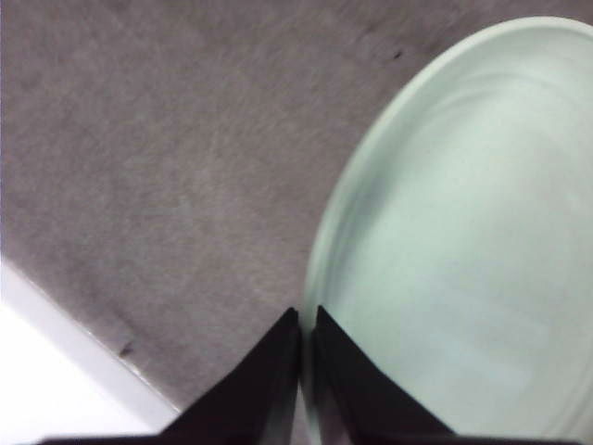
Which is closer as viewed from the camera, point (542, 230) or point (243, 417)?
point (243, 417)

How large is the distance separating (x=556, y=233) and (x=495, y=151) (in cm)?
4.6

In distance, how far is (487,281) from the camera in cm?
16.5

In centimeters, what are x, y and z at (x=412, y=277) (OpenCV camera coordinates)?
(4.0, 2.1, 15.4)

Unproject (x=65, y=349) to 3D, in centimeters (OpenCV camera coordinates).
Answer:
(-13.4, 7.2, 23.6)

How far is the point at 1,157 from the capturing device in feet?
0.794

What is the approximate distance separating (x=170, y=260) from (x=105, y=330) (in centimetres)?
5.3

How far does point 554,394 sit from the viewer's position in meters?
0.174

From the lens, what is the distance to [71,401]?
23.4cm

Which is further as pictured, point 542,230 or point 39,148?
point 39,148

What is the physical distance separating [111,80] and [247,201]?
109 millimetres

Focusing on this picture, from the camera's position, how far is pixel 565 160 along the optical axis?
0.538 feet

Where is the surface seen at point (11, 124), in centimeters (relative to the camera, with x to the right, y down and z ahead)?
(-17.0, -5.6, 24.4)

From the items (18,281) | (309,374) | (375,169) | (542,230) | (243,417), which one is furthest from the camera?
(18,281)

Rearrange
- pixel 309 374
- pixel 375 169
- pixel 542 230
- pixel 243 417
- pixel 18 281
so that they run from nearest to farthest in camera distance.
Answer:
pixel 243 417 < pixel 309 374 < pixel 375 169 < pixel 542 230 < pixel 18 281

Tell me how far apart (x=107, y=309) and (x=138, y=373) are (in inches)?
1.60

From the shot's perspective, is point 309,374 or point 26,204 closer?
point 309,374

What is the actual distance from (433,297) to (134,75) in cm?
21.3

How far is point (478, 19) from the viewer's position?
0.282 meters

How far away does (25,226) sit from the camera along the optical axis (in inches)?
9.45

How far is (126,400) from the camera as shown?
0.237 meters

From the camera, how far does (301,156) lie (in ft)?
0.842

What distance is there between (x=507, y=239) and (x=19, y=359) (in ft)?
0.841
